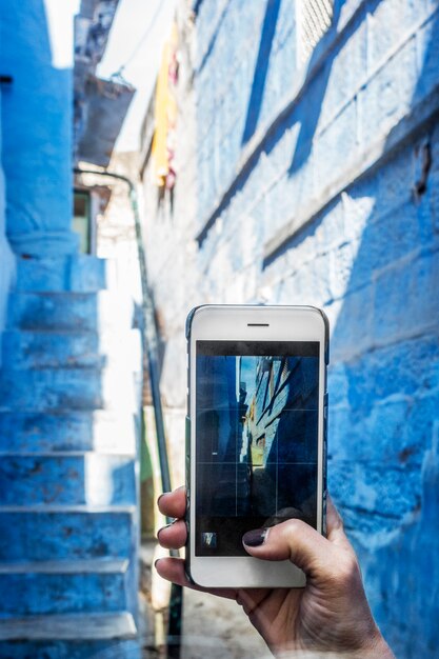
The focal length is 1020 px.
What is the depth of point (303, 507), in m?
0.495
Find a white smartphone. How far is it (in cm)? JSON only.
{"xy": [253, 436], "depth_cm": 50.3}
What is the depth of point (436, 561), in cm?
68.9
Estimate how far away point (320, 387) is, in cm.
50.6
